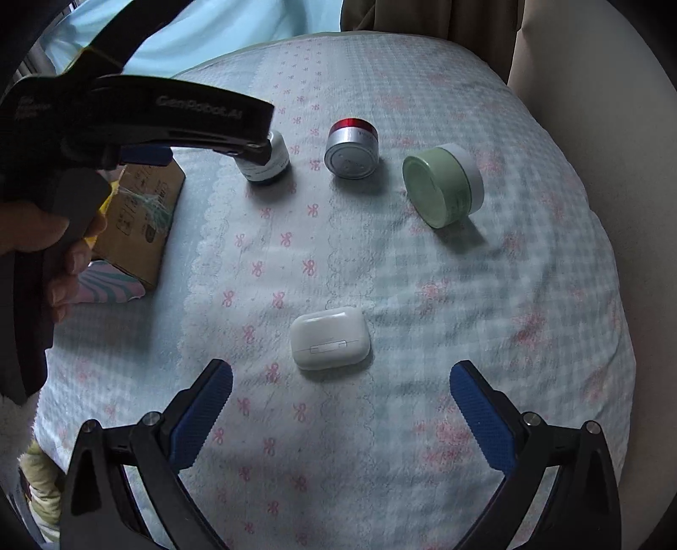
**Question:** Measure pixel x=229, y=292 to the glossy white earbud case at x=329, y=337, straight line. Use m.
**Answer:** approximately 0.103 metres

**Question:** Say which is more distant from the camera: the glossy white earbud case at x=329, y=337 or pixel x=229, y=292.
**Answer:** pixel x=229, y=292

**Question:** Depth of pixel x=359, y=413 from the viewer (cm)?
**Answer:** approximately 17.4 centimetres

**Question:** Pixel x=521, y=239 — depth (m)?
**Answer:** approximately 0.204 metres

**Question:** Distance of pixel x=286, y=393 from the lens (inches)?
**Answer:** approximately 7.3 inches

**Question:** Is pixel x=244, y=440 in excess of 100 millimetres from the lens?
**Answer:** yes

